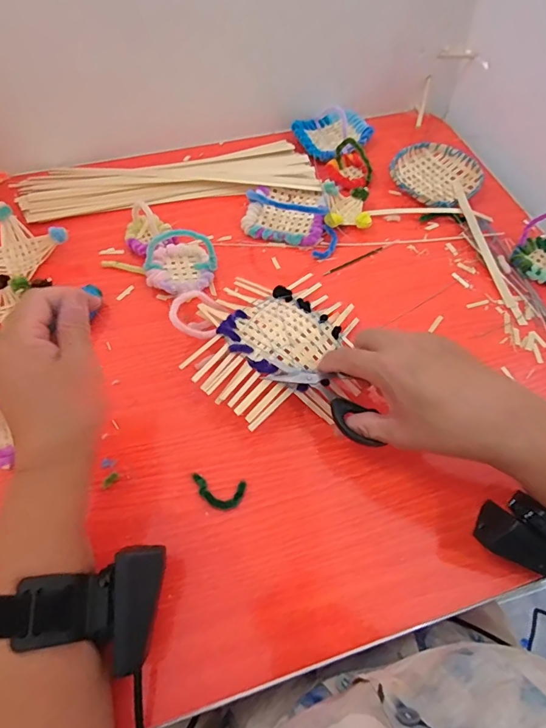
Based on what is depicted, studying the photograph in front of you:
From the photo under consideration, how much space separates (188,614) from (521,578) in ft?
0.802

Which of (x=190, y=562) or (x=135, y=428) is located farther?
(x=135, y=428)

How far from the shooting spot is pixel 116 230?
19.49 inches

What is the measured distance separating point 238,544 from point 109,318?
0.257 metres

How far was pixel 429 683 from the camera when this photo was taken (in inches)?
9.26

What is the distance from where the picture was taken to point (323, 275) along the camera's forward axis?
472mm

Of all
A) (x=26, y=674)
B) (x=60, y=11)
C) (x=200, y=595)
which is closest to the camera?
(x=26, y=674)

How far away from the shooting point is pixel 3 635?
0.231 meters

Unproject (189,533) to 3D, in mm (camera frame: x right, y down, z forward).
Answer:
(-65, 132, 334)

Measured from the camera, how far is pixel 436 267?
0.480 m

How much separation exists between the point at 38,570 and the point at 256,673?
0.524 feet

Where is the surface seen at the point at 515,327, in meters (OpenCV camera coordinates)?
(0.249, -0.038, 0.441)

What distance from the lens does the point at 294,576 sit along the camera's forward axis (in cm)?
32.1

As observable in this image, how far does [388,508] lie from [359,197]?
14.01 inches

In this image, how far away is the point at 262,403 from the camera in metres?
0.354

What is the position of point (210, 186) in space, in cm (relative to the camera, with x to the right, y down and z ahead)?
(-7.6, -21.7, 52.4)

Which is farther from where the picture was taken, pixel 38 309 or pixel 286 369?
pixel 286 369

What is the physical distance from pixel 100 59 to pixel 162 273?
0.320 m

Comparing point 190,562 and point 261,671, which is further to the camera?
point 190,562

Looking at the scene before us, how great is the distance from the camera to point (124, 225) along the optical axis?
1.633ft

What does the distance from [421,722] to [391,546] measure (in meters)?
0.127

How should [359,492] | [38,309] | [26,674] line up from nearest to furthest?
[26,674] < [38,309] < [359,492]

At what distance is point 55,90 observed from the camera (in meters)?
0.552
